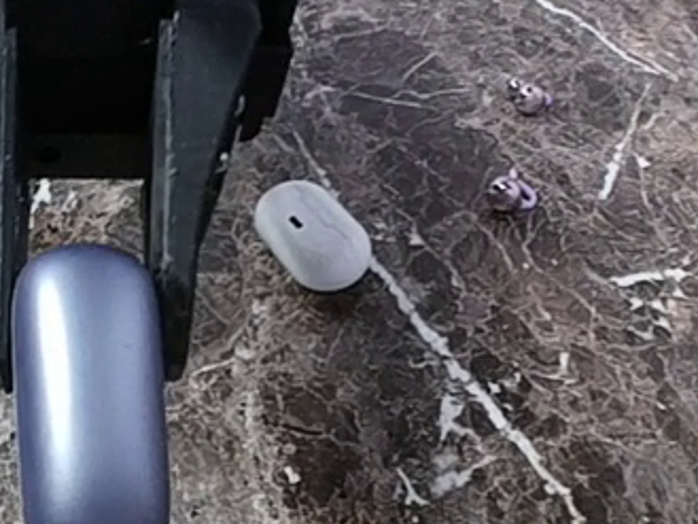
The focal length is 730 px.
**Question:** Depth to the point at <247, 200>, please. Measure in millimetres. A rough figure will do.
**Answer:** Roughly 376 mm.

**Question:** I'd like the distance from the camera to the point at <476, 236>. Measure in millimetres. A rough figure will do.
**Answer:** Roughly 349 mm.

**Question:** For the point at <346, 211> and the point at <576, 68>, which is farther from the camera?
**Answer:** The point at <576, 68>.

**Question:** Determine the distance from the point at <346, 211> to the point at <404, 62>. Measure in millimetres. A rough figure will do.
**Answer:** Roughly 159 mm.

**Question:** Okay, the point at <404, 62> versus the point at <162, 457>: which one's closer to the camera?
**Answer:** The point at <162, 457>.

